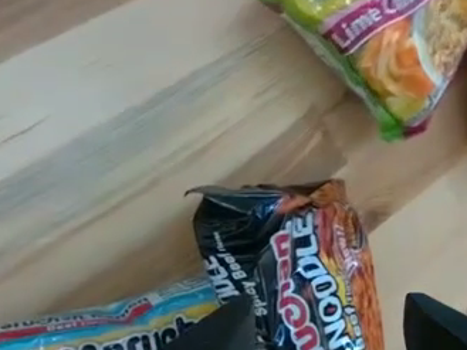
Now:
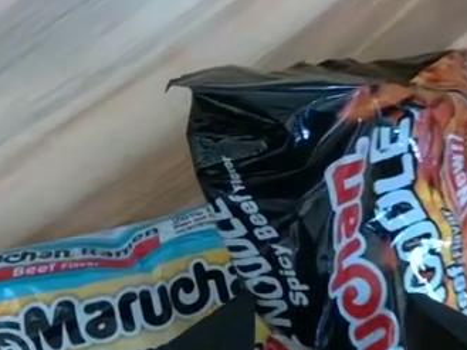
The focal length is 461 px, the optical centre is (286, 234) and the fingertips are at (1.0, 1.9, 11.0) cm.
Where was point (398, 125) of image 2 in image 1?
[306, 217]
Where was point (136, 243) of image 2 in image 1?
[132, 308]
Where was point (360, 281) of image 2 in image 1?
[294, 306]
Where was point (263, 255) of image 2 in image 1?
[237, 289]
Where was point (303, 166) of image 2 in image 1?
[258, 236]
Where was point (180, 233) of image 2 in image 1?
[166, 298]
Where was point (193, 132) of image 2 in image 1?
[198, 219]
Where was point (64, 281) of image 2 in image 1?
[87, 332]
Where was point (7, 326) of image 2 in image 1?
out of view
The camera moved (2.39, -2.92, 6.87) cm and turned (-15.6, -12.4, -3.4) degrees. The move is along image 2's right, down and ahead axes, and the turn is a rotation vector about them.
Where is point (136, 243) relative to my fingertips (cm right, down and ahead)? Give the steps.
In image 1: (132, 308)
Lens distortion: small
Corrected for the turn = (132, 308) rotated by (15.6, 12.4, 3.4) degrees = (238, 175)
Shift in x = 238 - 136 = 102 px
Pixels from centre = 238 - 286 = -48 px
Depth = (focal length * move right - pixels from centre * move ahead) / shift = (461 * 2.39 - (-48) * 6.87) / 102 = (1101.79 - (-329.76)) / 102 = 1431.55 / 102 = 14.0 cm
Right of the camera = (x - centre x) * depth / focal length = (136 - 286) * 14.0 / 461 = -4.6 cm
Down from the camera = (y - centre y) * depth / focal length = (243 - 234) * 14.0 / 461 = 0.3 cm
From the fingertips = (right, down, depth) - fingertips = (-4.6, 0.3, 14.0) - (1.0, 1.9, 11.0) = (-5.6, -1.6, 3.0) cm
Is that point where the fingertips would close? no
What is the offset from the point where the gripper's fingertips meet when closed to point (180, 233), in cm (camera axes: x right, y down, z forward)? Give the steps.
In image 1: (166, 298)
Lens distortion: small
Corrected for the turn = (166, 298) rotated by (15.6, 12.4, 3.4) degrees = (269, 167)
Shift in x = 269 - 180 = 89 px
Pixels from centre = 269 - 286 = -17 px
Depth = (focal length * move right - pixels from centre * move ahead) / shift = (461 * 2.39 - (-17) * 6.87) / 89 = (1101.79 - (-116.79)) / 89 = 1218.58 / 89 = 13.7 cm
Right of the camera = (x - centre x) * depth / focal length = (180 - 286) * 13.7 / 461 = -3.2 cm
Down from the camera = (y - centre y) * depth / focal length = (233 - 234) * 13.7 / 461 = 0.0 cm
From the fingertips = (right, down, depth) - fingertips = (-3.2, 0.0, 13.7) - (1.0, 1.9, 11.0) = (-4.2, -1.9, 2.7) cm
Is that point where the fingertips would close? no
